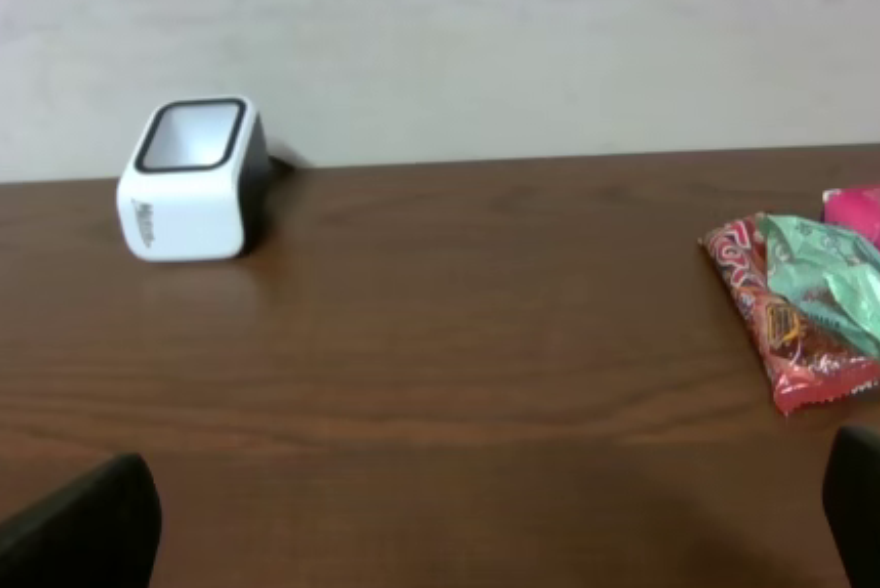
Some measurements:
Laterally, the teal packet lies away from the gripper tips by 18.7 cm right.
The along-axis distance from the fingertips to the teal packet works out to 24.2 cm.
